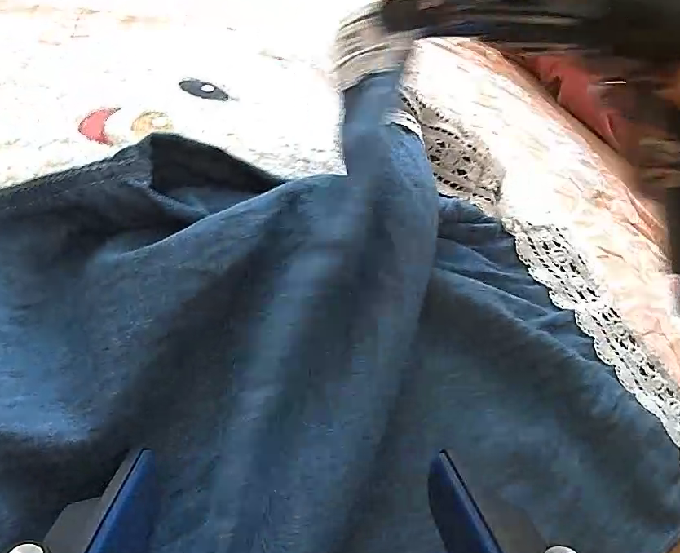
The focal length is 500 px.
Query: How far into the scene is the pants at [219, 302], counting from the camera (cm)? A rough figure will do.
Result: 13 cm
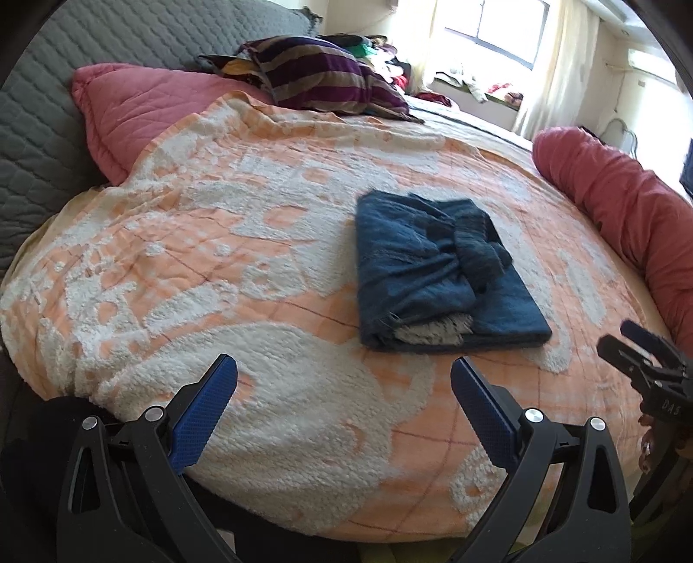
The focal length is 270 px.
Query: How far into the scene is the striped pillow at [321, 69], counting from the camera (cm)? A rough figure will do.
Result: 54 cm
